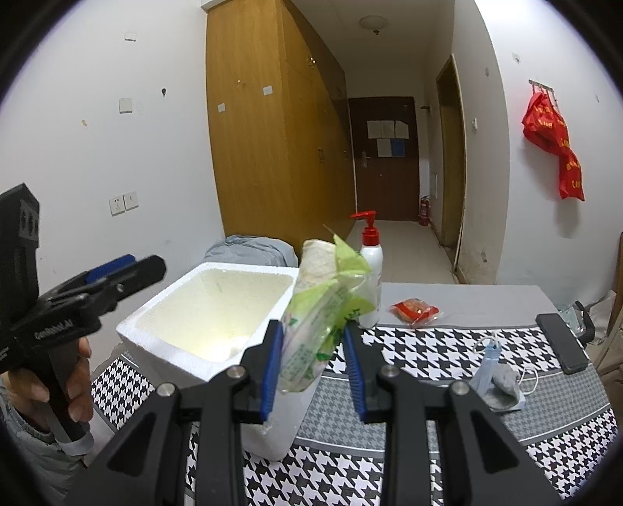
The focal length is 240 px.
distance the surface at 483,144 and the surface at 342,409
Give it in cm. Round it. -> 172
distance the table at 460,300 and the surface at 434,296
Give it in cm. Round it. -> 6
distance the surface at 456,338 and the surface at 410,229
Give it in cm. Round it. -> 323
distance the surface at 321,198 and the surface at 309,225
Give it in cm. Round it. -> 39
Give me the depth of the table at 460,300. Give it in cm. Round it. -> 44
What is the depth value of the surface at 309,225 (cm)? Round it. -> 176
